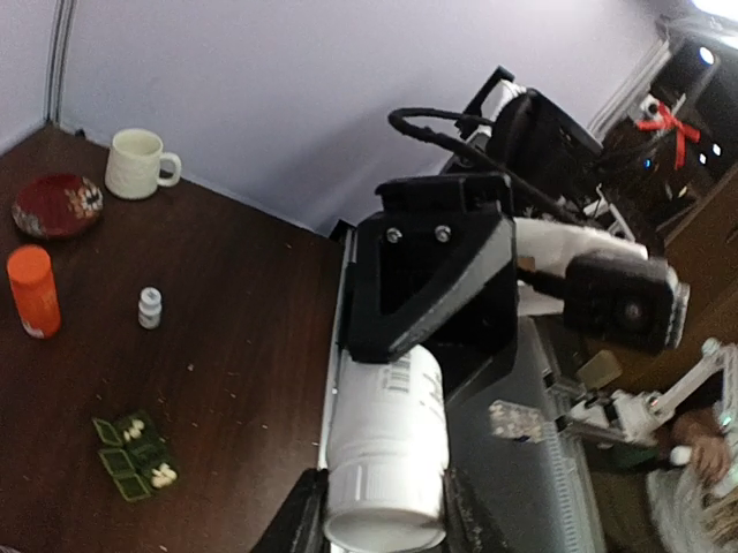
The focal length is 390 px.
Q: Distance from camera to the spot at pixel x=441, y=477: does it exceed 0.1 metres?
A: No
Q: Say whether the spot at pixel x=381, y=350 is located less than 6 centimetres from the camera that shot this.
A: No
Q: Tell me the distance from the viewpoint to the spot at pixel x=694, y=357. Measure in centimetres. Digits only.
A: 202.6
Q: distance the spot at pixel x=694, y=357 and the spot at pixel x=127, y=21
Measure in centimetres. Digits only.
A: 318.2
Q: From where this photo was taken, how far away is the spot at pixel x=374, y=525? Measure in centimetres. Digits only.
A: 7.5
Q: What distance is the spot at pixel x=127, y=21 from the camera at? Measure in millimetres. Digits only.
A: 496
